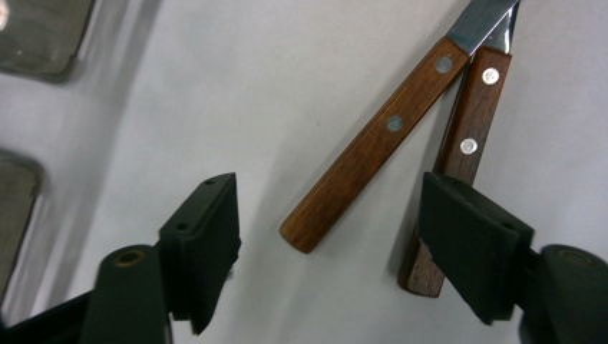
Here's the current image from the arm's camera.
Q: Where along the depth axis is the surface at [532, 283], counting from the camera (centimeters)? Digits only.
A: 6.1
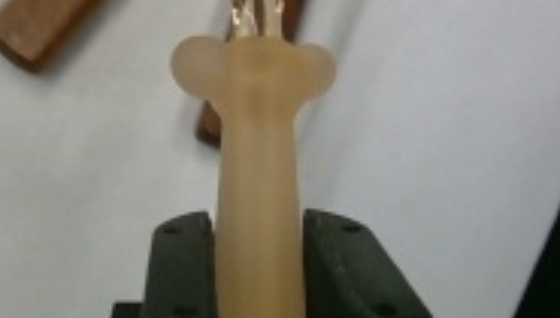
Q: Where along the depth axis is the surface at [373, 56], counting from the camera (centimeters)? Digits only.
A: 16.7
